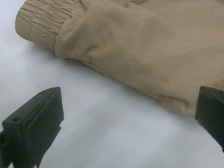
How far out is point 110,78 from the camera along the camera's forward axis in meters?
0.175

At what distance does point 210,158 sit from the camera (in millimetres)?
146

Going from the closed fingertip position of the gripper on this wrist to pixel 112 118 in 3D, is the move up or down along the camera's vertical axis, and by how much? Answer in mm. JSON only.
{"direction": "down", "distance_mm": 27}

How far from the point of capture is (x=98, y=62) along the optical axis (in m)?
0.154

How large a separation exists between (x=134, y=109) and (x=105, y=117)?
3.2 centimetres

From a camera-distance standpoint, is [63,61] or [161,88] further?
[63,61]

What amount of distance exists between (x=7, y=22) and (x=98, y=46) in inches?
5.36

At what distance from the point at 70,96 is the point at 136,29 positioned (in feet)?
0.309

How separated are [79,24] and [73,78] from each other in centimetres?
5.8

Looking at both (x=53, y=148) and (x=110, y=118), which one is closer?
(x=53, y=148)

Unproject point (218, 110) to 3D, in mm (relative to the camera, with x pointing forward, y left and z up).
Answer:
(75, -54, -14)

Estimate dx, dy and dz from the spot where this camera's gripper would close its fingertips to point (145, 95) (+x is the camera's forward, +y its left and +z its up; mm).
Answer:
(56, -27, -5)

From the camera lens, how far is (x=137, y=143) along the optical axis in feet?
0.472

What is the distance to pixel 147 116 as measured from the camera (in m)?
0.159

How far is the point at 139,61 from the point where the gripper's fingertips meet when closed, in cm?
4.6

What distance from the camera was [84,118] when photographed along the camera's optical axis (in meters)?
0.149

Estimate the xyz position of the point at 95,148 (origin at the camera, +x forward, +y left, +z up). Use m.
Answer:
(0.137, 0.015, -0.058)

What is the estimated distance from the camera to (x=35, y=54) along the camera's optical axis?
177mm

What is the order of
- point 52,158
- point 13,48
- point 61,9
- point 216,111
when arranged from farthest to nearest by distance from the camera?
point 13,48 > point 61,9 > point 52,158 > point 216,111

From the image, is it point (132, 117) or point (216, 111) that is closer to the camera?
point (216, 111)

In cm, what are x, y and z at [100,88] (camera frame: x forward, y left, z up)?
(16.7, 1.3, -0.5)

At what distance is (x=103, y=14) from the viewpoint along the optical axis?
0.140 metres

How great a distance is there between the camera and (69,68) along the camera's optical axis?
0.174 meters

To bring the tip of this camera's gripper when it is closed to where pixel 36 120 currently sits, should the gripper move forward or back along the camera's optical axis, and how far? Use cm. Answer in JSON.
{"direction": "back", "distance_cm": 4.9}

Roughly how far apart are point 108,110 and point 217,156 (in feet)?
0.386

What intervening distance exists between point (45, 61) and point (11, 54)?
3.9 centimetres

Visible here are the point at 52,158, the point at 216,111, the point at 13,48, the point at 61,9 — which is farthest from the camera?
the point at 13,48
